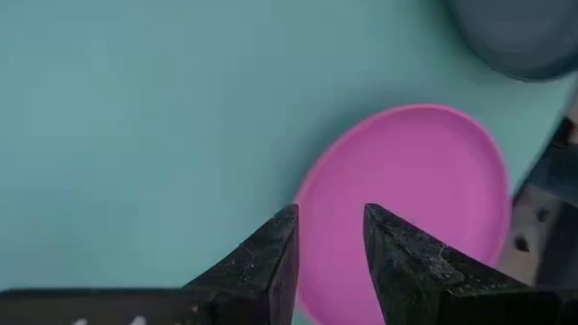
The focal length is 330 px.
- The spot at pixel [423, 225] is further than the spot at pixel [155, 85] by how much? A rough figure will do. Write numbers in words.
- Seven centimetres
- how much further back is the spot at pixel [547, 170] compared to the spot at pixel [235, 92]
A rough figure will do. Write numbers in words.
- Ten centimetres
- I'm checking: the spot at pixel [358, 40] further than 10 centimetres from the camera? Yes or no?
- Yes
